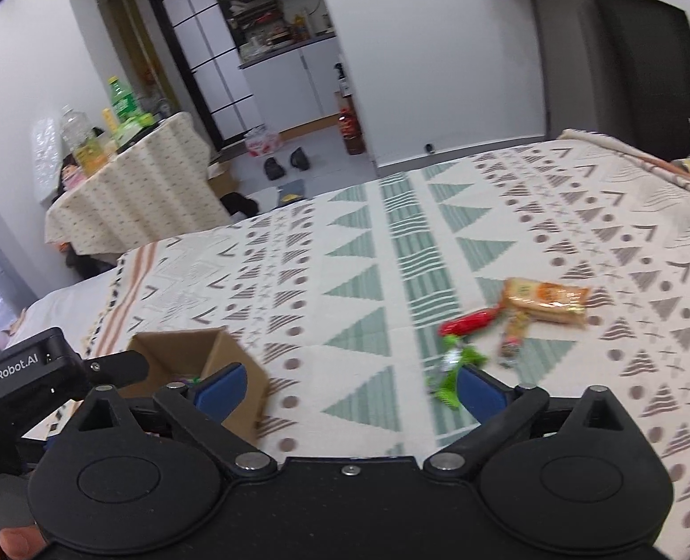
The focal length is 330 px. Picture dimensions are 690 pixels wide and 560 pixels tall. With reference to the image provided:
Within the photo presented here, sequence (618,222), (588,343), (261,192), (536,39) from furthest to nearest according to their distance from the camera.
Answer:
(261,192)
(536,39)
(618,222)
(588,343)

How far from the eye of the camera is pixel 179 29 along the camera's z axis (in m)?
2.16

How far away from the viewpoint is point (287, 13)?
85.93 inches

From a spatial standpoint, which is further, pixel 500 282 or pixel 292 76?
pixel 292 76

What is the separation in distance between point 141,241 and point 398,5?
132.2cm

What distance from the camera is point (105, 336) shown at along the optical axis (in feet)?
1.76

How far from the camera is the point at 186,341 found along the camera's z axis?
0.990ft

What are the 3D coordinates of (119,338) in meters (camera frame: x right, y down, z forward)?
(-0.434, 0.110, 0.522)

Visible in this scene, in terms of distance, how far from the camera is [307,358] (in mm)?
354

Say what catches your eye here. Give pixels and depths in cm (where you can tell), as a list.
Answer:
- floor (288,162): 213.5 cm
- red stick (469,322): 30.1 cm
- bed cover (385,269): 42.9 cm
- orange packet (545,299): 28.5 cm
- green wrapper (452,370)
- thin stick (514,331): 28.2 cm

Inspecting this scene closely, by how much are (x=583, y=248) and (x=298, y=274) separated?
0.39 metres

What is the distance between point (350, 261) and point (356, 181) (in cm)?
127.3

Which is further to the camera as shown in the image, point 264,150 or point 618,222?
point 264,150

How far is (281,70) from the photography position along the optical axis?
7.168ft

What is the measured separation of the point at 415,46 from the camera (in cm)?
114.9

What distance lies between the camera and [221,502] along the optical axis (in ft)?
0.14

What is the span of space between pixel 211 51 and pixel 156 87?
62.2 centimetres

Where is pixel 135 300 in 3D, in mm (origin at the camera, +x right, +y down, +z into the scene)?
(-444, 41, 599)
